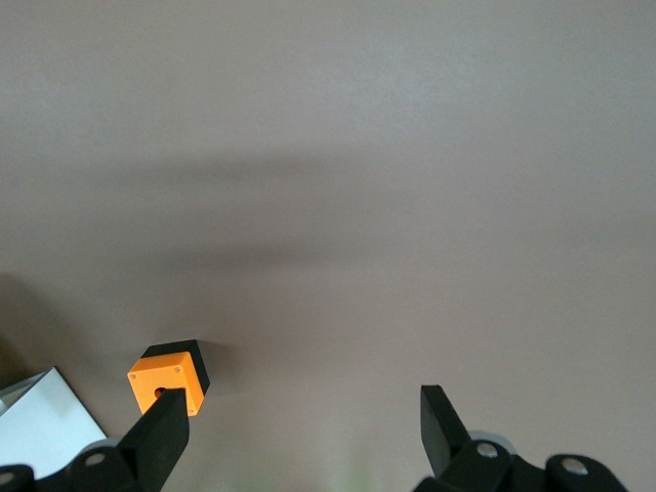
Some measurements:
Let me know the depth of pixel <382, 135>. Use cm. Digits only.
47.2
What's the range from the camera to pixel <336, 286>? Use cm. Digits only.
53.3
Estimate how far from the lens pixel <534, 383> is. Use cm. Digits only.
58.0
